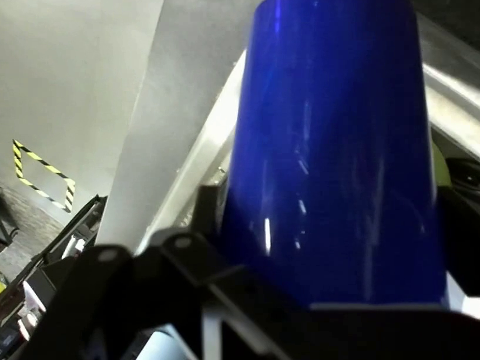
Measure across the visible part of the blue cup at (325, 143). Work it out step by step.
Actual size: about 6.0 cm
Opposite edges: (234, 143), (429, 143)
Size in the image = 429 - 234 = 195 px
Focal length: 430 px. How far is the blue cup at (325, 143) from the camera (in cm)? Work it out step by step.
Depth = focal length * actual size / size in the image = 430 * 6.0 / 195 = 13.2 cm
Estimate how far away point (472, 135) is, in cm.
21.9
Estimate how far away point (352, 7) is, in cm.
13.6
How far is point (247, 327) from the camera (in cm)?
8.4
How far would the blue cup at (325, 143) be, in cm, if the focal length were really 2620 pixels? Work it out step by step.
Depth = focal length * actual size / size in the image = 2620 * 6.0 / 195 = 80.6 cm
